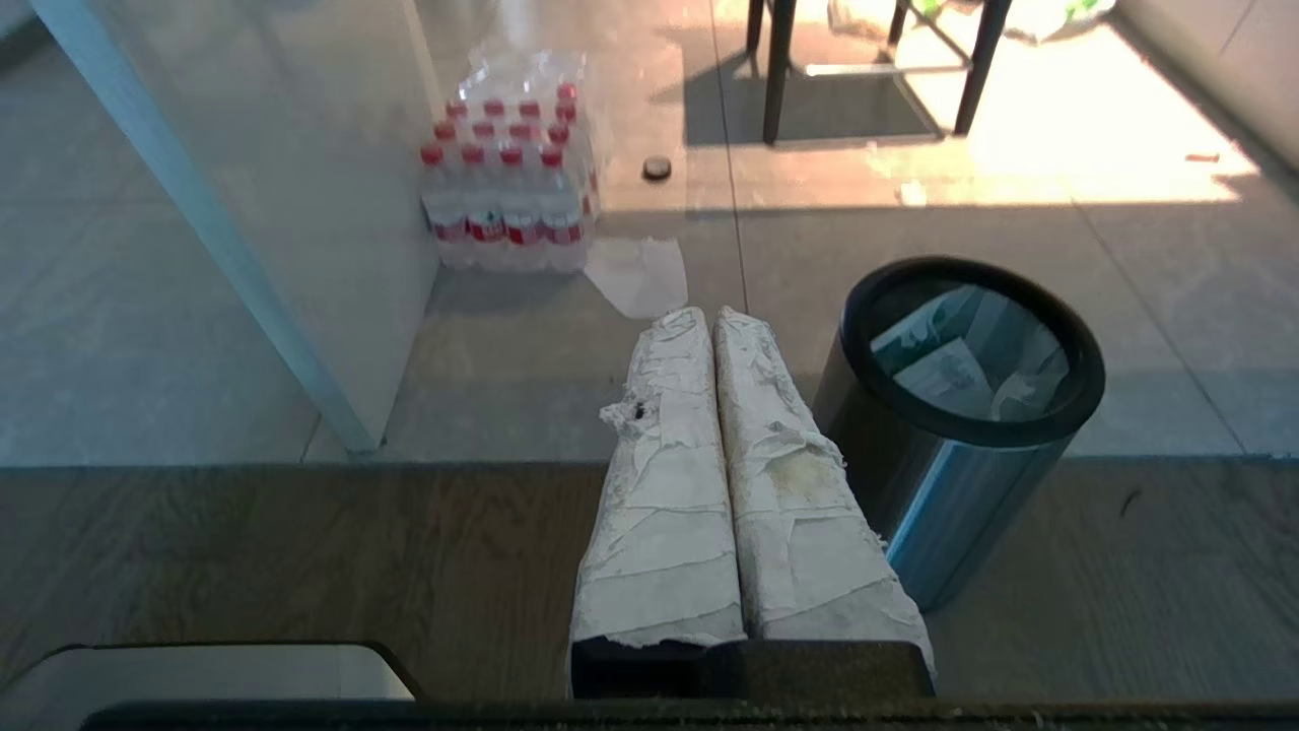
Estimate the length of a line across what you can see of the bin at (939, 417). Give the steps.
Actual size: about 20.6 cm
Edges: (838, 340), (1033, 488)
Size in pixels = sqrt((1033 - 838)^2 + (488 - 340)^2) = 245 px
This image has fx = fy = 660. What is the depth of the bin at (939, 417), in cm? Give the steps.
Distance = focal length * actual size / size in pixels = 660 * 20.6 / 245 = 55.5 cm
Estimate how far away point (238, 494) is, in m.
0.868
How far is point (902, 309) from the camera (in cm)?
62.0
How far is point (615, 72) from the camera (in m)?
1.609
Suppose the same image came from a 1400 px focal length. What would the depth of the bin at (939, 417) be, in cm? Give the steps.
Distance = focal length * actual size / size in pixels = 1400 * 20.6 / 245 = 117.7 cm
